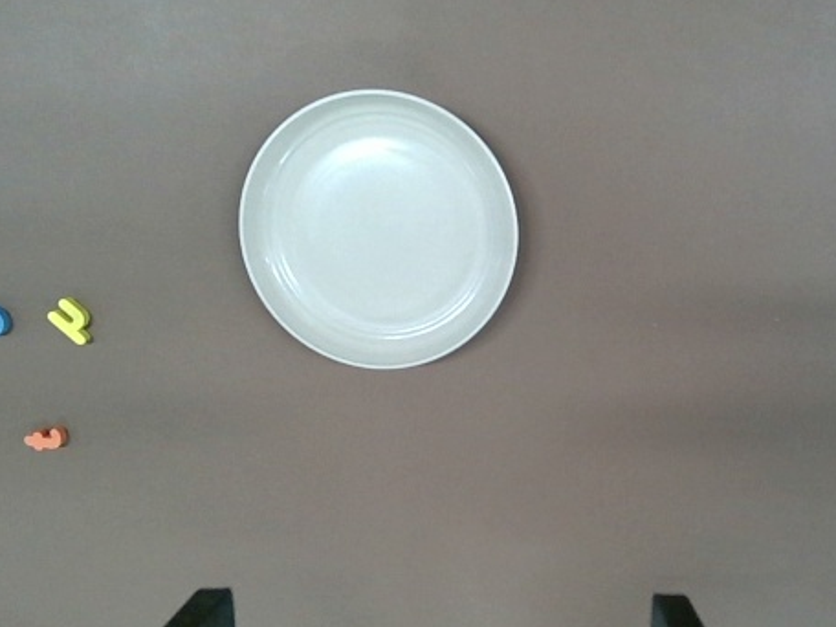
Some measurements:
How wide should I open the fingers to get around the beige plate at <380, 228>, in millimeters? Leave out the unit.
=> 200
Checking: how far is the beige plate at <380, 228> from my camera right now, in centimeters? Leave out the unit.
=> 52.5
